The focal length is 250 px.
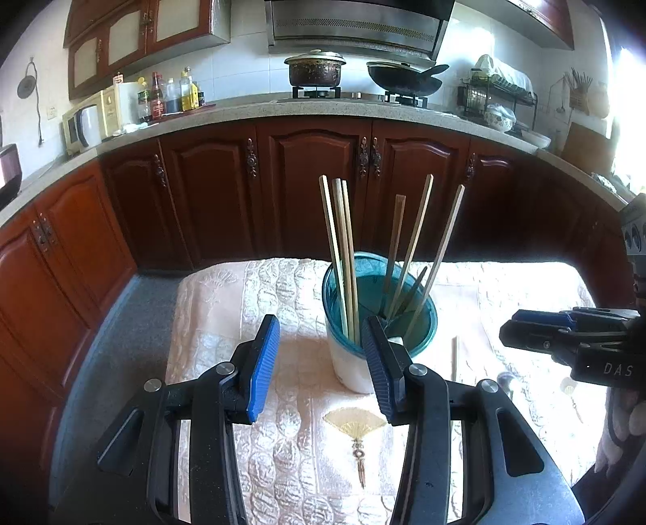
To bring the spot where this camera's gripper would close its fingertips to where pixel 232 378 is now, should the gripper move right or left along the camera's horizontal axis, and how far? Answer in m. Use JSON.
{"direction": "left", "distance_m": 0.030}

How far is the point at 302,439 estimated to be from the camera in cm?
22.8

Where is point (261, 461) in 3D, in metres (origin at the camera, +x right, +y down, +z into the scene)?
(-0.064, 0.217, 0.205)

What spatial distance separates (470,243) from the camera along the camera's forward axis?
1052 millimetres

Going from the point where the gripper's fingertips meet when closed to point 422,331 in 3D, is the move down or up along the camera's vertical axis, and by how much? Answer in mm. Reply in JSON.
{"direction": "down", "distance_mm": 35}

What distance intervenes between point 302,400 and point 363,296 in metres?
0.147

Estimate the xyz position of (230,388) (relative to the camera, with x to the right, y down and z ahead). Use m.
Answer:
(-0.031, 0.043, 0.075)

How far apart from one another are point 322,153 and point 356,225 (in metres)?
0.336

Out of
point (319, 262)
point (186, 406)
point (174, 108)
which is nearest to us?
point (186, 406)

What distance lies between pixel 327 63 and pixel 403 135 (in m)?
0.411

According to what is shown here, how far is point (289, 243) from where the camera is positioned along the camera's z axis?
1063mm

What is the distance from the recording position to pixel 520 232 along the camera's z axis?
89.3cm

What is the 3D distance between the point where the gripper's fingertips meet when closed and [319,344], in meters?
0.205

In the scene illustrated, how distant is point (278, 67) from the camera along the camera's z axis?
38.92 inches

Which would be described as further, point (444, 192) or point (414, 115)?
point (444, 192)

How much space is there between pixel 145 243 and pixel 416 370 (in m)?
1.334

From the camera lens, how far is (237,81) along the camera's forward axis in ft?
3.364

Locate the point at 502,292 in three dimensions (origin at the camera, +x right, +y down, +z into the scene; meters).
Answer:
(0.333, 0.051, 0.363)

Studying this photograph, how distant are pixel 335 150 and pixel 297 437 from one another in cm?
82.5

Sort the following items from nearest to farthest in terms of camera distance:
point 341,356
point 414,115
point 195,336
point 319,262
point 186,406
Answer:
point 186,406
point 341,356
point 195,336
point 319,262
point 414,115

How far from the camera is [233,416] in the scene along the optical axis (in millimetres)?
66

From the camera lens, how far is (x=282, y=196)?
92.1 cm

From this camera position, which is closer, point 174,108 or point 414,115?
point 414,115

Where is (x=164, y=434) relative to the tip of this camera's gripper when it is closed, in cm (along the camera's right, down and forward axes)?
(-4.8, 1.8, -7.8)

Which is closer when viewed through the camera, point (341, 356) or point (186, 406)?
point (186, 406)

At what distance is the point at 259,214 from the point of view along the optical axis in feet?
3.173

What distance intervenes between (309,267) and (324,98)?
0.801m
